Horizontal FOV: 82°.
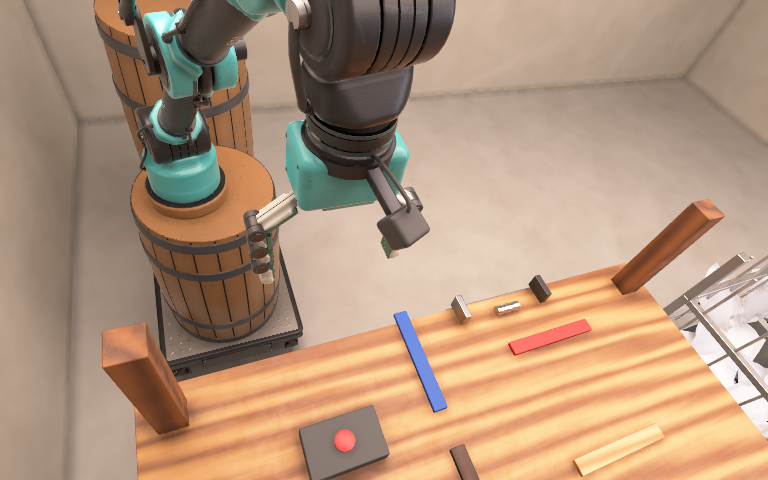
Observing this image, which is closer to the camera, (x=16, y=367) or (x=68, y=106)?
(x=16, y=367)

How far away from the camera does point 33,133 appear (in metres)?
1.626

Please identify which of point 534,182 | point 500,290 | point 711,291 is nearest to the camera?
point 711,291

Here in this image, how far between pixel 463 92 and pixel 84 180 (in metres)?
2.304

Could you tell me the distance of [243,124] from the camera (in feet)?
4.682

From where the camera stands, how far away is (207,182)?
108.3cm

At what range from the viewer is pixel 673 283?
2.295 metres

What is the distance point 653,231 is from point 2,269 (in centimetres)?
289.8

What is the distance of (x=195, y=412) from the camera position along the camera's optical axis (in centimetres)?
78.6

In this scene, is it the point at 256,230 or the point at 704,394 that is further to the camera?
the point at 704,394

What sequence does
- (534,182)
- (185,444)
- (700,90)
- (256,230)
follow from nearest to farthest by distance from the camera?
(256,230)
(185,444)
(534,182)
(700,90)

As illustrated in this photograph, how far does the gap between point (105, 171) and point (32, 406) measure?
4.023 feet

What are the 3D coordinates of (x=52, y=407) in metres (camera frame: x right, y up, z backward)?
(-1.013, -0.512, -1.348)

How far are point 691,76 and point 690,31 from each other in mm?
490

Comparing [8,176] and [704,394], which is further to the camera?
[8,176]

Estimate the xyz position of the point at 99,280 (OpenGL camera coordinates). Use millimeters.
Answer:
(-1134, -161, -1759)

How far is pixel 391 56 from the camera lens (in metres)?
0.241

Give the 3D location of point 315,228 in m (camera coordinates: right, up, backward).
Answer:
(-0.327, 0.055, -2.108)

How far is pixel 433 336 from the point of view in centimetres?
96.1

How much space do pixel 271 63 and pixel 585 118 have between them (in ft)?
7.129

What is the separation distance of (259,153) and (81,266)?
3.212 ft

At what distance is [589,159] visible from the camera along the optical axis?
9.307 ft

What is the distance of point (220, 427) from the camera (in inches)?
30.65
